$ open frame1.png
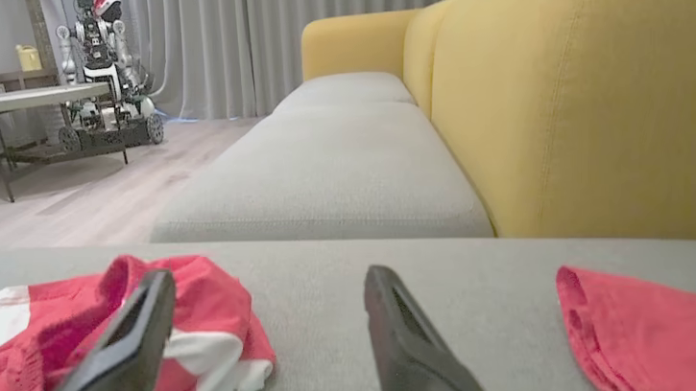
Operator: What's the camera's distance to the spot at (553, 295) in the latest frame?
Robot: Around 16.4 inches
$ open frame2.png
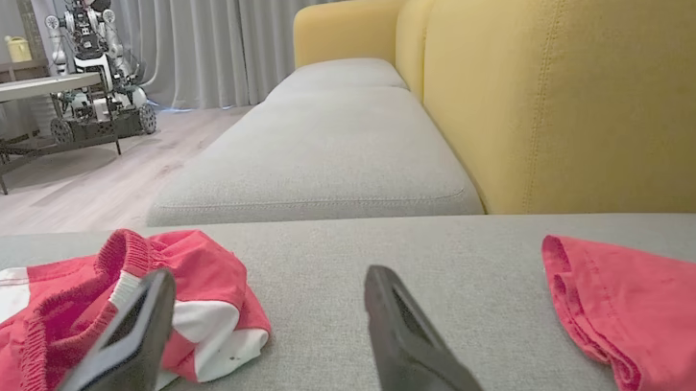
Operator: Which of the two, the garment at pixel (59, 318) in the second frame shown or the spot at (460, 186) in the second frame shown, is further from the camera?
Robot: The spot at (460, 186) in the second frame shown
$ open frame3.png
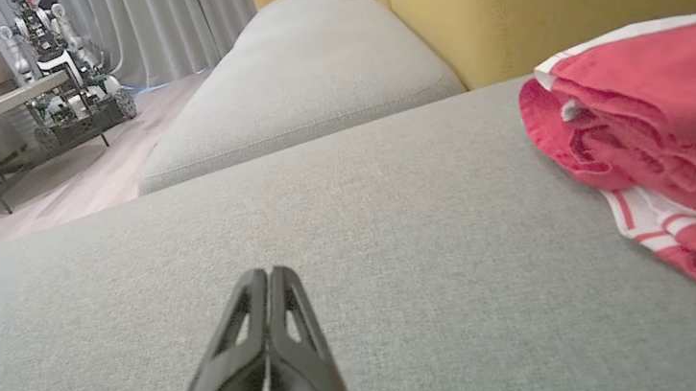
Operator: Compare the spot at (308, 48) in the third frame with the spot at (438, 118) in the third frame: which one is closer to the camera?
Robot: The spot at (438, 118) in the third frame
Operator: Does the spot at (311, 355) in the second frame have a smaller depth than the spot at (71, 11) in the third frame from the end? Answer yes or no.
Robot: Yes
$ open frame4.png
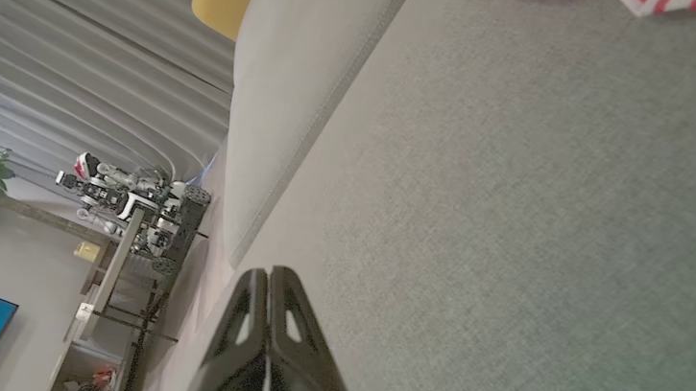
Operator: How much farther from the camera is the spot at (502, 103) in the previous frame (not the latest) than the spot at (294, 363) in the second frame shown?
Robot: 5.6 inches
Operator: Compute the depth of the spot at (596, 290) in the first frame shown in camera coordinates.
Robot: Around 14.0 inches
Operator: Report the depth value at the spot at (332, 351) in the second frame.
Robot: Around 12.9 inches
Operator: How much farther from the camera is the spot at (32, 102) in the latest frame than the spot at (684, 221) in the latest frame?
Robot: Around 131.2 inches
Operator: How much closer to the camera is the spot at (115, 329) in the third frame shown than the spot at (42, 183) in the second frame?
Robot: 70.2 inches
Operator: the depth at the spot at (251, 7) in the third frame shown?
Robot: Around 140.5 inches
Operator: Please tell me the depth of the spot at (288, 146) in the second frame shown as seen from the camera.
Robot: Around 37.2 inches
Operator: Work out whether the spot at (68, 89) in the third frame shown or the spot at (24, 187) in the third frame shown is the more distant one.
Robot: The spot at (68, 89) in the third frame shown
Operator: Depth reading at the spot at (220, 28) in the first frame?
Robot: Around 145.0 inches
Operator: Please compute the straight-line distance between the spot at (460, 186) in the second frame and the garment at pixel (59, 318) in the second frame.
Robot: Around 24.8 inches
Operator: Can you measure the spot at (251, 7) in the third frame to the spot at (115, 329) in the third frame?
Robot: Around 143.0 inches
